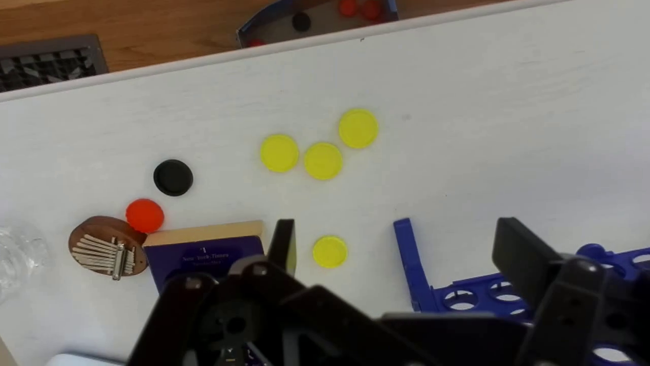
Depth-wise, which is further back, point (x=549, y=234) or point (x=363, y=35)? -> point (x=549, y=234)
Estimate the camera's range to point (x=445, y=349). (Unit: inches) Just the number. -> 3.3
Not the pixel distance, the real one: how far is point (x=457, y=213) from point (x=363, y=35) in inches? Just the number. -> 6.8
